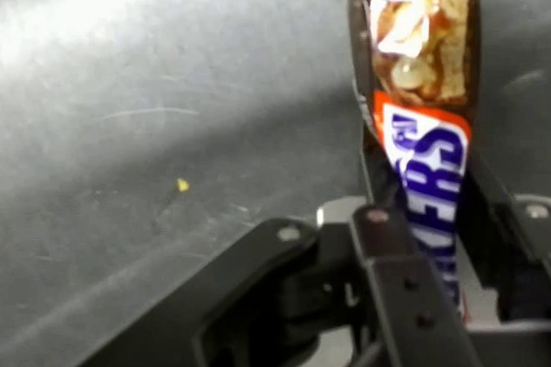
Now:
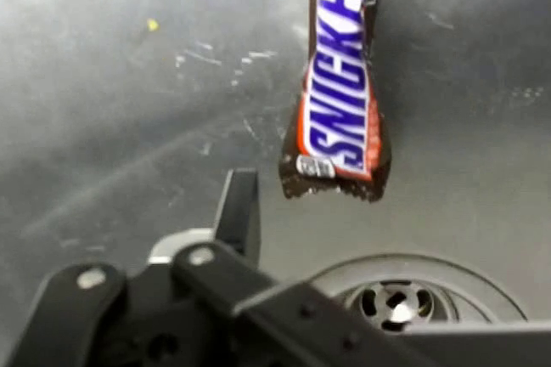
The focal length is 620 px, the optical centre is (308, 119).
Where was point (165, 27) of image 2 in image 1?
[196, 188]
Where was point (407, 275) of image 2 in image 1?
out of view
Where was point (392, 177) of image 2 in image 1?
hidden
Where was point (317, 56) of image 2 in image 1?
hidden
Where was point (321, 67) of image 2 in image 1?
hidden
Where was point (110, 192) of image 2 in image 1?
hidden
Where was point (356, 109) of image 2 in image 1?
hidden
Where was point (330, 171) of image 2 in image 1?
hidden
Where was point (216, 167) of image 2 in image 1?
hidden
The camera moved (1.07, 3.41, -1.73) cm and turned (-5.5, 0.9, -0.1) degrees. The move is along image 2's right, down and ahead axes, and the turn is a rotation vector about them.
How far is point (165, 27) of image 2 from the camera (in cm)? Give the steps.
Same point in image 1: (196, 188)
Lens distortion: small
Corrected for the turn = (196, 188) rotated by (5.5, -0.9, 0.1) degrees = (187, 128)
Shift in y = 128 − 27 = 101 px
Pixels from centre = 128 − 119 = 9 px
Depth = (focal length × move down − pixels from centre × move ahead) / shift = (620 × 3.41 − 9 × (-1.73)) / 101 = (2114.2 − (-15.57)) / 101 = 2129.77 / 101 = 21.1 cm
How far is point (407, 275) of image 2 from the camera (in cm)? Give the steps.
Same point in image 1: out of view, so can't triangulate
Estimated depth ≈ 23.9 cm
